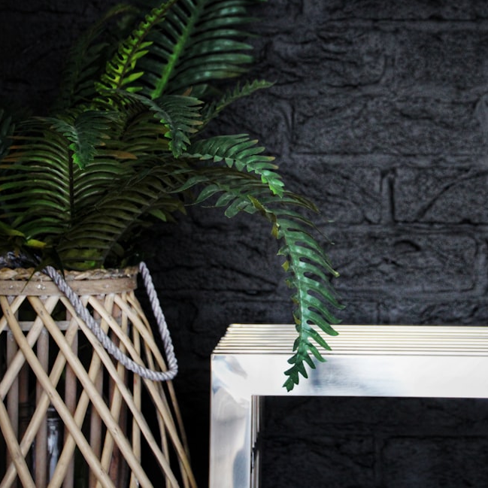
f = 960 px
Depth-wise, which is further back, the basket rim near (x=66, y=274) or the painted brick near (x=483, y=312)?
the painted brick
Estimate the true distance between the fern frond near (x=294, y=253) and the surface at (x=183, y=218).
approximately 34.6 cm
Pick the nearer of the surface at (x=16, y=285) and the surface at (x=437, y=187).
the surface at (x=16, y=285)
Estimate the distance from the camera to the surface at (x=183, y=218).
approximately 112.9 cm
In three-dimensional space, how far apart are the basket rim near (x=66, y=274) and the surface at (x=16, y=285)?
approximately 4.5 cm
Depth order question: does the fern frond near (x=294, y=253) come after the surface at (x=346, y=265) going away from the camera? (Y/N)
N
